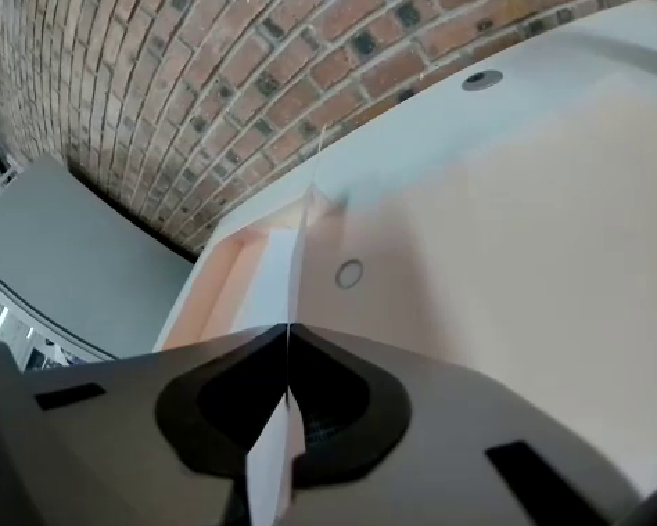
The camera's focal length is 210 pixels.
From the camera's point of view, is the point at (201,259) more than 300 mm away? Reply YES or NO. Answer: YES.
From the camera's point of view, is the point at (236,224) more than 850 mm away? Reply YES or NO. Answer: NO.
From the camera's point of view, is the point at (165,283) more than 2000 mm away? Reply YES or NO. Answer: NO.
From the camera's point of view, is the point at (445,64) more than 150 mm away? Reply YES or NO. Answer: YES.
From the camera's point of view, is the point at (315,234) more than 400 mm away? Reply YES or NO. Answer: NO.
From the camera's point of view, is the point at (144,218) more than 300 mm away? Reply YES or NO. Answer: YES.
